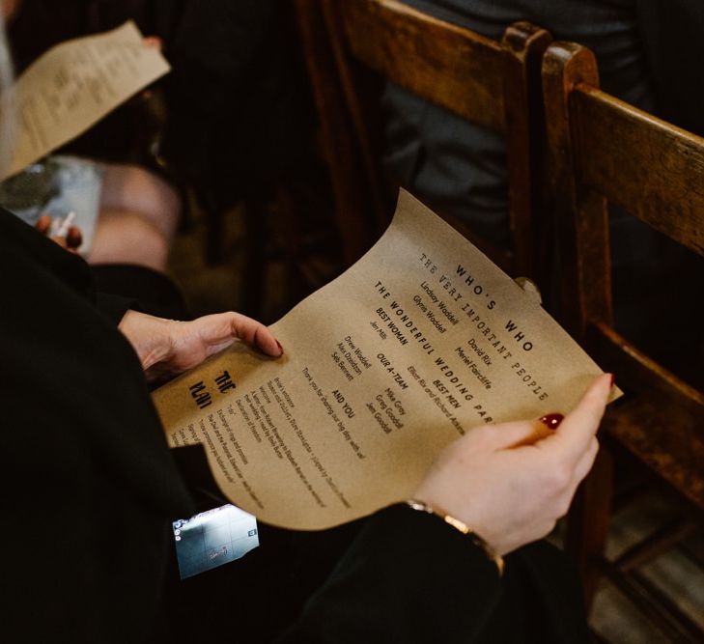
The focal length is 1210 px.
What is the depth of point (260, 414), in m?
0.781
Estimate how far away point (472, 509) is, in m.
0.697
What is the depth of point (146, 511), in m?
0.678
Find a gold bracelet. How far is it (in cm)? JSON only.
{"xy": [461, 528], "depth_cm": 69.6}
